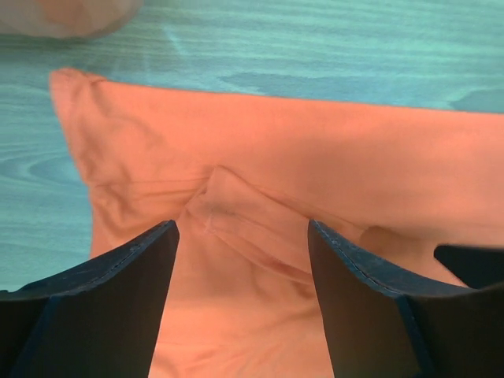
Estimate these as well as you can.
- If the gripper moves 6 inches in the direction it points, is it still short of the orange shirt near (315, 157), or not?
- no
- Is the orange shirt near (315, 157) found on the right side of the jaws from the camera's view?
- yes
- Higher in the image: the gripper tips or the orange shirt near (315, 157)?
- the orange shirt near (315, 157)
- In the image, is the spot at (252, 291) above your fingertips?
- no
